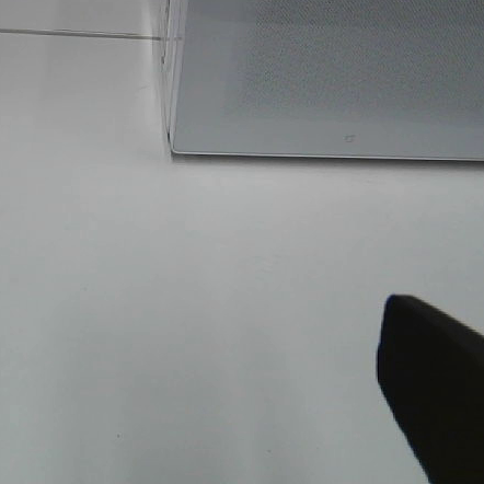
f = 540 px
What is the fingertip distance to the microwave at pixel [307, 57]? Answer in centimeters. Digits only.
39.0
